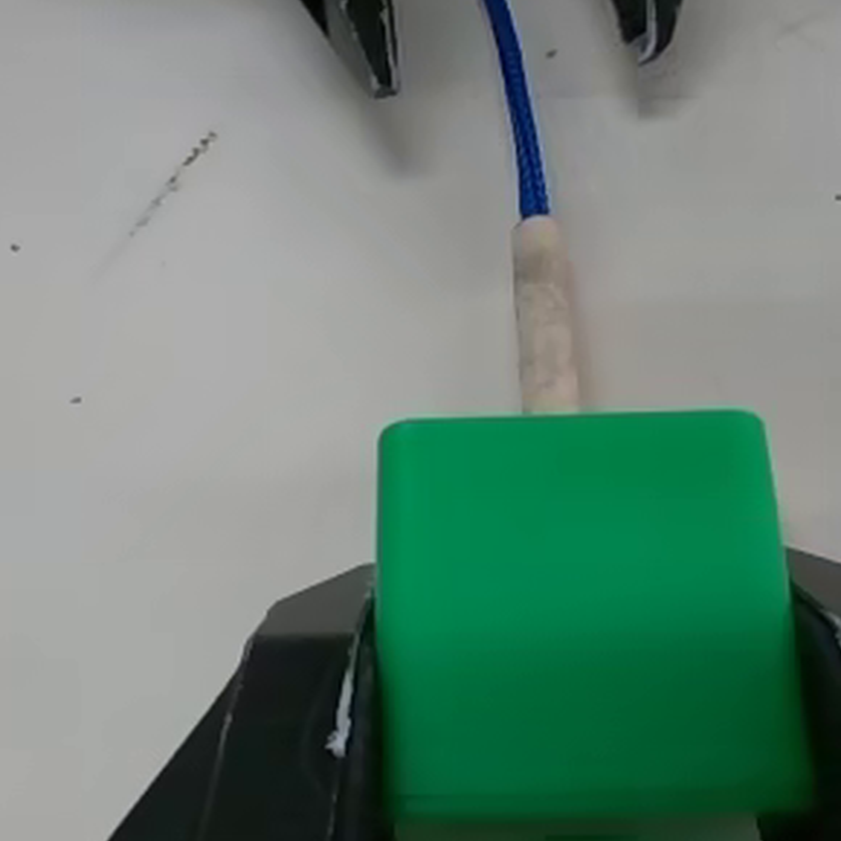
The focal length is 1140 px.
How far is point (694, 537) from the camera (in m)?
0.078
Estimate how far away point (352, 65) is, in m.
0.117
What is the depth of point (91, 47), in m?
0.134
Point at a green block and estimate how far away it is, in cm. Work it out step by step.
Position in the image: (584, 619)
Opposite edges: (377, 639), (790, 608)
Apparent size = sqrt((790 - 377)^2 + (639 - 608)^2) = 414 px
Real size ≈ 2.8 cm
Distance from the camera = focal length * real size / apparent size = 1140 * 2.8 / 414 = 7.7 cm
